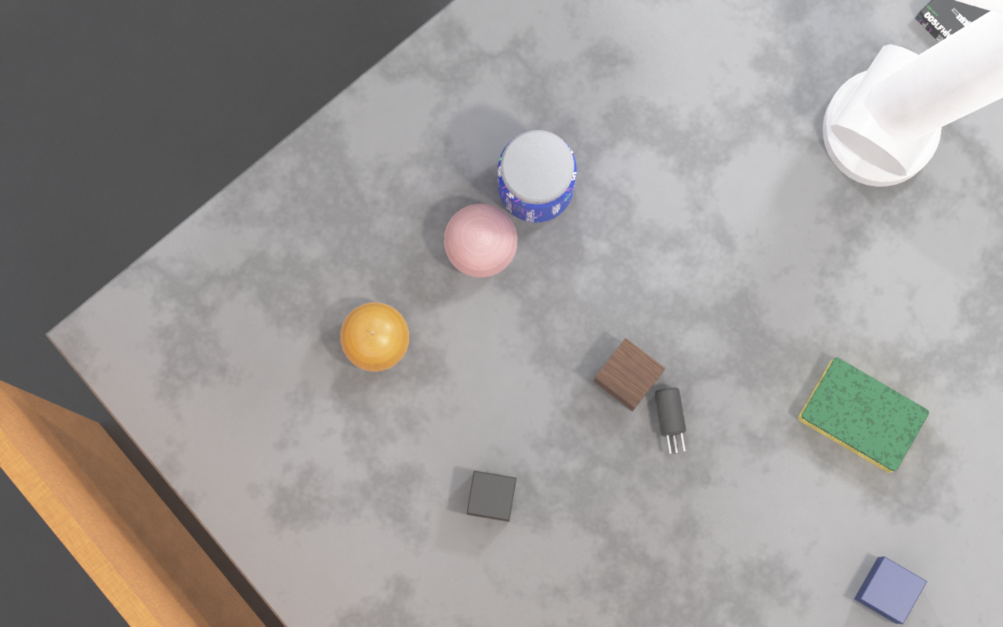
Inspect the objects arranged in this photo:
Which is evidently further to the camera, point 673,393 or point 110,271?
point 110,271

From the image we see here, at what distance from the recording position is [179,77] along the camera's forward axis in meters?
3.06

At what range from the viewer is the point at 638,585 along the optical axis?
2321mm

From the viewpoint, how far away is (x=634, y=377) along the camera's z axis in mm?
2296

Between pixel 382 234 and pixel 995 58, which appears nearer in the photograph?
pixel 995 58

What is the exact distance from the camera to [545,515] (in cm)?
232.8

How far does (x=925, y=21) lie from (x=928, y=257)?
217mm

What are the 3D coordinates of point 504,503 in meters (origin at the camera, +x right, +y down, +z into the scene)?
(0.002, 0.170, 2.290)

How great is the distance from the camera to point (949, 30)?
2346mm

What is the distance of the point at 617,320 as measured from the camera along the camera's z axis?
7.702 ft

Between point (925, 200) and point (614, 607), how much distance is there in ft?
1.54

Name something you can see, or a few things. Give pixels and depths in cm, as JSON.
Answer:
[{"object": "cube", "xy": [628, 375], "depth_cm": 229.7}, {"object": "block", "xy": [890, 590], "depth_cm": 227.6}]

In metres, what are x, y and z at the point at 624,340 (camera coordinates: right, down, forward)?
(0.111, 0.024, 2.300)

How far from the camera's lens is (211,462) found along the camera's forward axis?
7.658 ft

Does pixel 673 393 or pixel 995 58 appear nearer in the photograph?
pixel 995 58

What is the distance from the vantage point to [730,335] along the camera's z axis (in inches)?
92.35

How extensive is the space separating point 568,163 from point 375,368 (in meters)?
0.26

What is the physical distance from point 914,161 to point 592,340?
33.4cm
